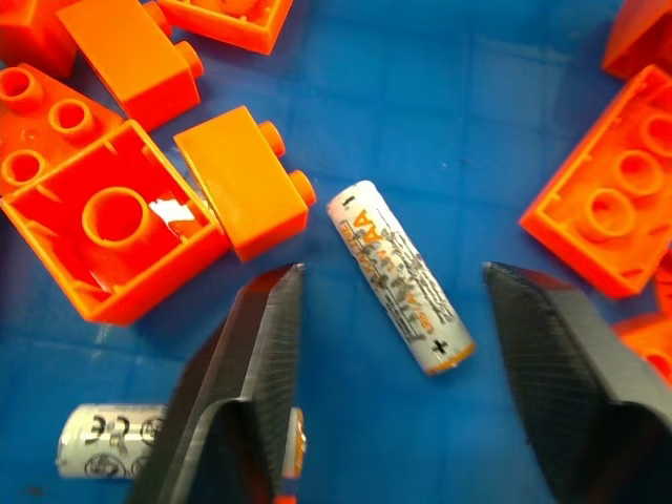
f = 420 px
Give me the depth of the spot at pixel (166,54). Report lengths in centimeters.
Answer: 10.2
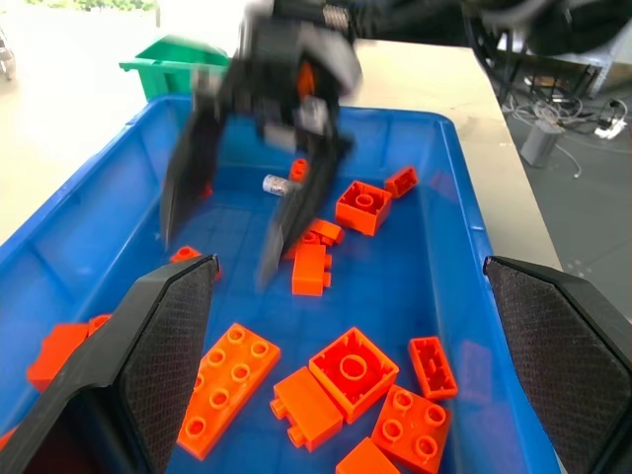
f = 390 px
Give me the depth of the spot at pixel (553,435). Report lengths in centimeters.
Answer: 7.2
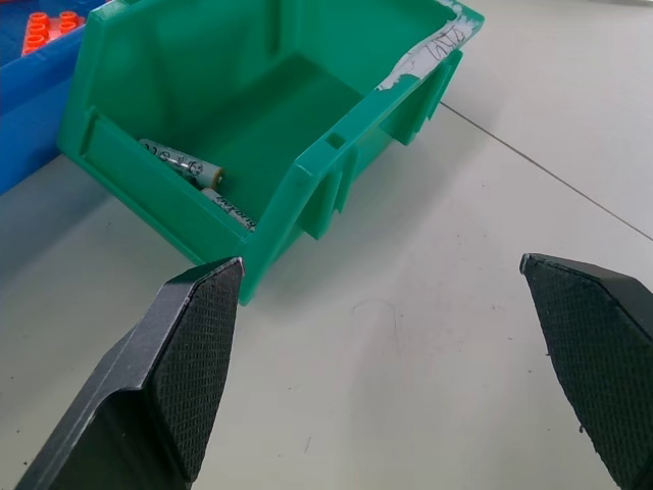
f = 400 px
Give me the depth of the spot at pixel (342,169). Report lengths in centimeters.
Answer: 18.5
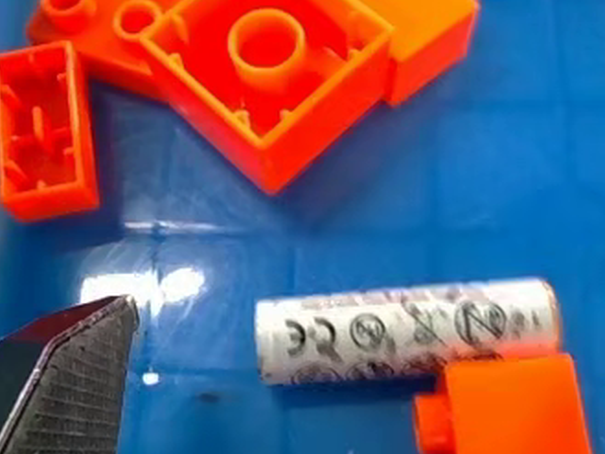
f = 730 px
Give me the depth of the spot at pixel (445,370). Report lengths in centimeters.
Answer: 11.3
